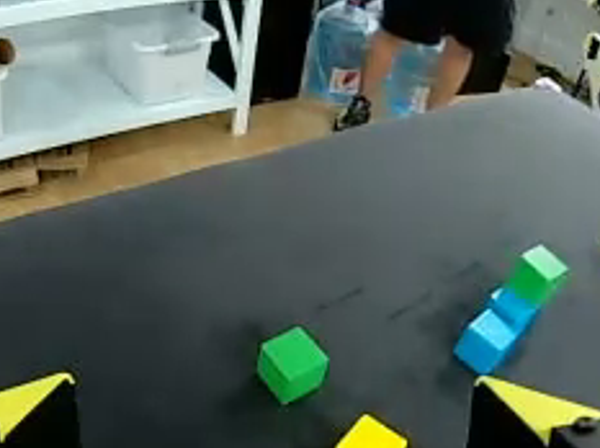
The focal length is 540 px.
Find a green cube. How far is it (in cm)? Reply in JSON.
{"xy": [289, 361], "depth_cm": 30.4}
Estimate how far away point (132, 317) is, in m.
0.346
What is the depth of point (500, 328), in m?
0.341
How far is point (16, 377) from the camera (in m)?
0.291
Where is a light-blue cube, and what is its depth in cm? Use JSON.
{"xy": [490, 336], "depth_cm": 33.4}
